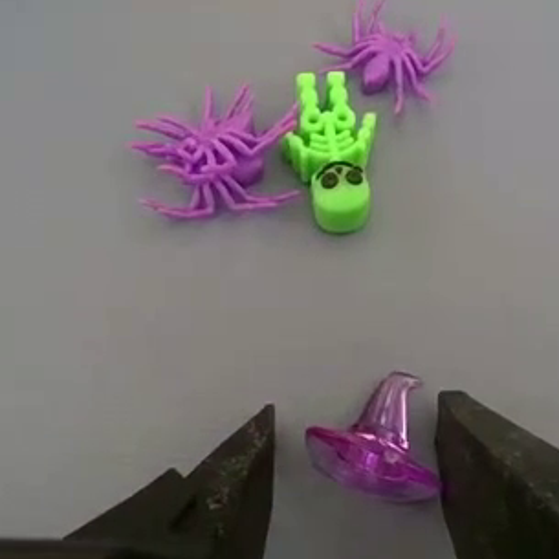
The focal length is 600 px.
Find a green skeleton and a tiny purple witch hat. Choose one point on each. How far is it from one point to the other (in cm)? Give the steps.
Green skeleton: at (325, 147), depth ~ 11.8 cm
Tiny purple witch hat: at (361, 457), depth ~ 10.1 cm
Gap in the image plane ~ 5.8 cm
Depth gap = 11.8 - 10.1 = 1.7 cm
Total distance = sqrt(gap in the image plane**2 + depth gap**2) = sqrt(5.8**2 + 1.7**2) = 6.0 cm
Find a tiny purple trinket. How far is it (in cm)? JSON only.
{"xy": [211, 156], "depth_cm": 12.0}
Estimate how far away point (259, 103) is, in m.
0.133
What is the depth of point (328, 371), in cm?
11.4
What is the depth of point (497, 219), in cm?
12.4
